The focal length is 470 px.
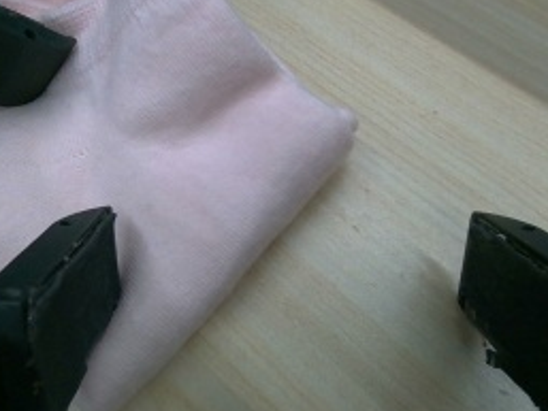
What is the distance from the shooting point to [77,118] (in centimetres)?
9.7

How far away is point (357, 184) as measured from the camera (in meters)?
0.118

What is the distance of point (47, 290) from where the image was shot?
60mm

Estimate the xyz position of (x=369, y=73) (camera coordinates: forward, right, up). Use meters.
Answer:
(0.133, 0.027, 0.037)

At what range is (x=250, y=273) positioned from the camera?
109 millimetres

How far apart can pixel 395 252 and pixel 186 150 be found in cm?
5.5

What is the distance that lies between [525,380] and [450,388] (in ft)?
0.090

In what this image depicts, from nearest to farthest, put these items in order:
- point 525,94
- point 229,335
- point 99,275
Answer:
1. point 99,275
2. point 229,335
3. point 525,94

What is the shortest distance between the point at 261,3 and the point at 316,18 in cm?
1.8

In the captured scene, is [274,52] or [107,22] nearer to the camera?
[107,22]

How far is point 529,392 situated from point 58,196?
91 mm

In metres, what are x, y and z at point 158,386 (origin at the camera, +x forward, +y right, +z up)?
(0.097, -0.025, -0.039)

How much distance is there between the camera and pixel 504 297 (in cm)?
7.9

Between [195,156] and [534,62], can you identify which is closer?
[195,156]

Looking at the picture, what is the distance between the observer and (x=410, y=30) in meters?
0.139

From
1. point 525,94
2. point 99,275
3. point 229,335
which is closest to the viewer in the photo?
point 99,275

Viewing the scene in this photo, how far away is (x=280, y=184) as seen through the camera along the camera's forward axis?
0.297 ft

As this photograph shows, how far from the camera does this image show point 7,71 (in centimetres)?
9.3

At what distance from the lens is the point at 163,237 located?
8.8 centimetres

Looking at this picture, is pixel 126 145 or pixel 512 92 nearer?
pixel 126 145

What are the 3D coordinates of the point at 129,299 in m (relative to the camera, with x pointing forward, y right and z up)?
(0.086, -0.028, -0.018)

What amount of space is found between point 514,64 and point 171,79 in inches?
3.96
